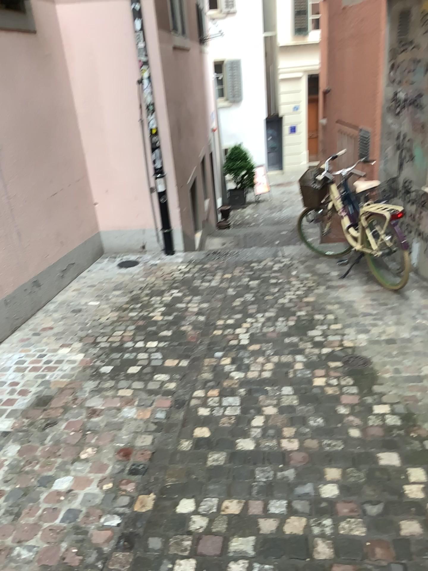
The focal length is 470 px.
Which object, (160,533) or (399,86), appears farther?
(399,86)

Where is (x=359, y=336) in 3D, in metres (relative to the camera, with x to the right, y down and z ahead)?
(1.08, 0.42, 3.49)

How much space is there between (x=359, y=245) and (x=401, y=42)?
185 cm

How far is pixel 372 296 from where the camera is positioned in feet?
13.9

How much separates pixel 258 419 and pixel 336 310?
1.66m

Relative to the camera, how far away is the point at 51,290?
469 cm

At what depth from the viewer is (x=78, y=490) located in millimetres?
2217

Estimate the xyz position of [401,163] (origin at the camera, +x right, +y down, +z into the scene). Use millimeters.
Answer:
(1793, -1108, 4500)

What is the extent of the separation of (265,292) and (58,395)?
7.40 ft

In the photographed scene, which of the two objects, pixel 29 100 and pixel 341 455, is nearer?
pixel 341 455

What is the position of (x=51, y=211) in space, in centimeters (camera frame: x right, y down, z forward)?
(-163, -68, 477)

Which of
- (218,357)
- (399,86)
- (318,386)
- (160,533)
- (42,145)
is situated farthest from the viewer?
(42,145)

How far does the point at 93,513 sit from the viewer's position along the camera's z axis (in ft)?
6.81

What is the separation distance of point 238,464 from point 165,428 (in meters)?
0.52

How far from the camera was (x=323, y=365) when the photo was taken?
3.14 meters

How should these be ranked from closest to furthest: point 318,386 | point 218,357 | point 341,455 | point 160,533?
1. point 160,533
2. point 341,455
3. point 318,386
4. point 218,357

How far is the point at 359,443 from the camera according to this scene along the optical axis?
2.36 meters

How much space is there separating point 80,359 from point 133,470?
4.42 feet

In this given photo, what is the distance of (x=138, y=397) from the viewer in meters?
2.97

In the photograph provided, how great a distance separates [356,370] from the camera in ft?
9.94

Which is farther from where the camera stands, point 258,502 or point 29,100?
point 29,100

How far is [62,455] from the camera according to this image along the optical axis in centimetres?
247

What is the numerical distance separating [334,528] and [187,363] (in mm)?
1663
